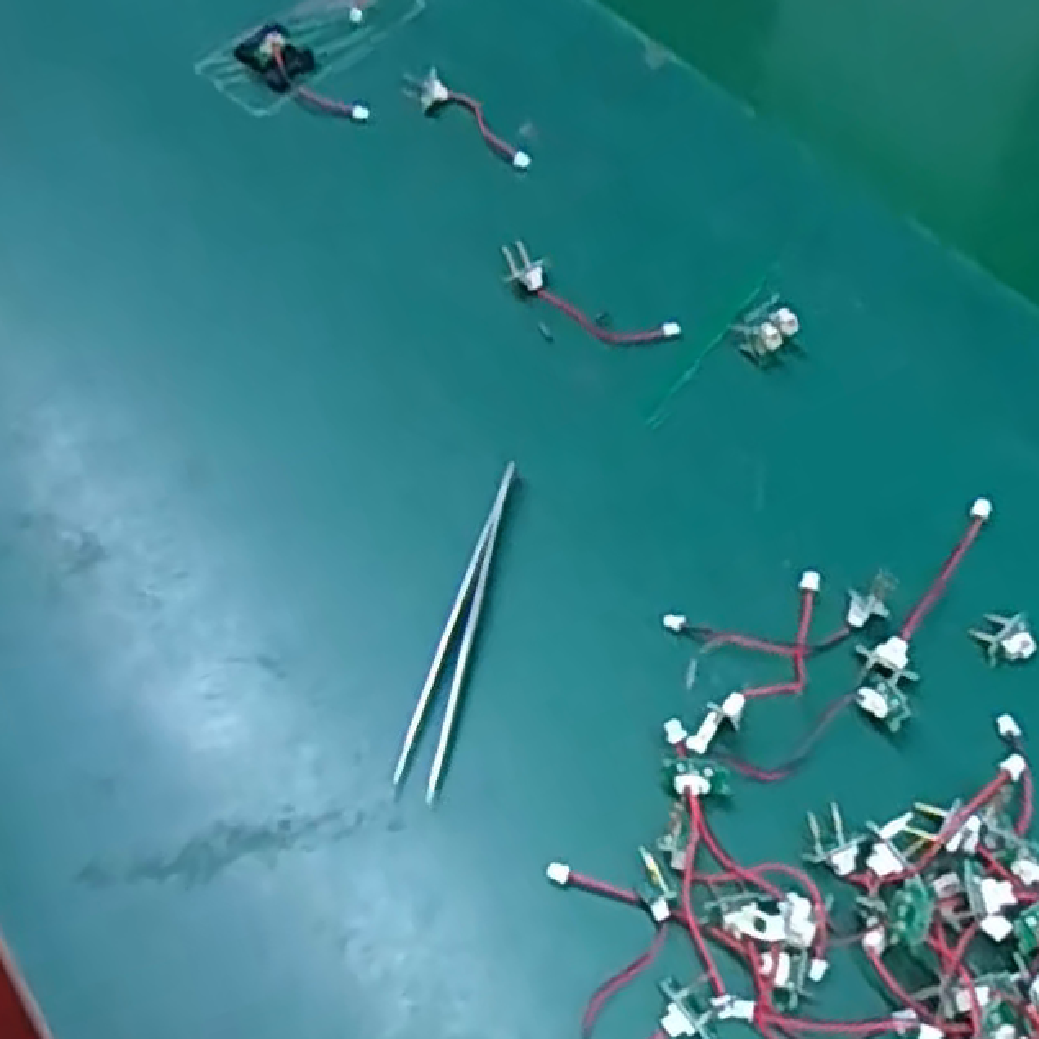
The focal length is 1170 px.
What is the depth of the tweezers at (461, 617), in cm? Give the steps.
Opposite edges: (514, 465), (424, 794)
Physical size across the line of sight ≈ 9.3 cm
Apparent size = √((514 - 424)² + (794 - 465)²) = 341 px
Depth = focal length × physical size / apparent size = 1170 × 9.3 / 341 = 31.9 cm
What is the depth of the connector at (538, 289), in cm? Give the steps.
Opposite edges: (502, 248), (680, 339)
Physical size across the line of sight ≈ 6.4 cm
Apparent size = √((680 - 502)² + (339 - 248)²) = 200 px
Depth = focal length × physical size / apparent size = 1170 × 6.4 / 200 = 37.4 cm
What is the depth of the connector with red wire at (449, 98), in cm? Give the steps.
Opposite edges: (411, 78), (530, 167)
Physical size across the line of sight ≈ 5.2 cm
Apparent size = √((530 - 411)² + (167 - 78)²) = 149 px
Depth = focal length × physical size / apparent size = 1170 × 5.2 / 149 = 40.8 cm
